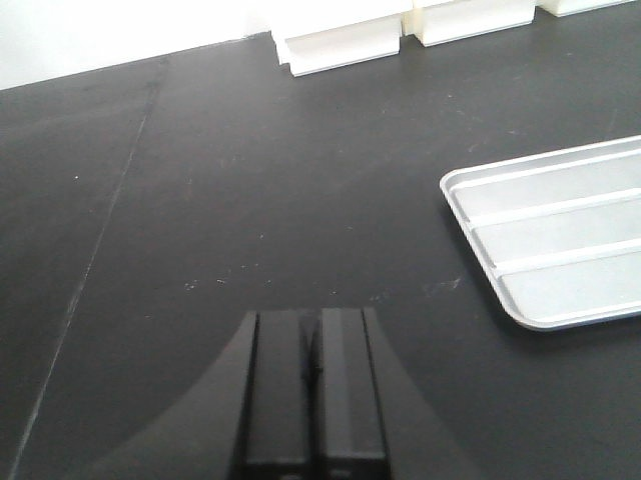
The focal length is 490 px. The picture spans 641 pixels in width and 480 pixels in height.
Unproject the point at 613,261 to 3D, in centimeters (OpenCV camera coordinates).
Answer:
(16.8, 2.4, 27.8)

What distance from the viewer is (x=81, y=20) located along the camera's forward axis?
28.16 inches

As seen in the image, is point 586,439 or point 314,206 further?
point 314,206

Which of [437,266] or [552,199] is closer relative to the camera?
[437,266]

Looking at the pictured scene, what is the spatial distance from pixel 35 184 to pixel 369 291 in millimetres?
373

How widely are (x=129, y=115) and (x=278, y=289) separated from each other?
38.1 centimetres

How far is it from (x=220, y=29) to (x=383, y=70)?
0.313 m

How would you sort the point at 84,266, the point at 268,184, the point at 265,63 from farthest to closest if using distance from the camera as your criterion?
the point at 265,63 → the point at 268,184 → the point at 84,266

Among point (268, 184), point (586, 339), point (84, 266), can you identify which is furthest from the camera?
point (268, 184)

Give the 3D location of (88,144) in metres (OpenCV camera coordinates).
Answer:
(-0.246, -0.083, 0.545)

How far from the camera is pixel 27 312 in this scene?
33.9 cm

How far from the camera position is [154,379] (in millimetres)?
276

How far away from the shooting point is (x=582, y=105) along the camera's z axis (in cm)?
41.4

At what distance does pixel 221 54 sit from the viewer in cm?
70.3

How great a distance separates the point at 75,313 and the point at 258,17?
0.553m

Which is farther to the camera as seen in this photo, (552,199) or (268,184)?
(268,184)

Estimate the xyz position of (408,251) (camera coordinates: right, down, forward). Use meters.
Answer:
(0.062, 0.021, 0.317)

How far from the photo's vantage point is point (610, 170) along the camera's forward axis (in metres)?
0.337

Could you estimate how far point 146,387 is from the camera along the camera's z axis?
27.2 cm

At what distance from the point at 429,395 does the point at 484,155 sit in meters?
0.213

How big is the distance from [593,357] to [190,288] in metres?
0.234

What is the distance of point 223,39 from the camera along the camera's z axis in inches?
29.58

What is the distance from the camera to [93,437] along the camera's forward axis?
25.4 cm
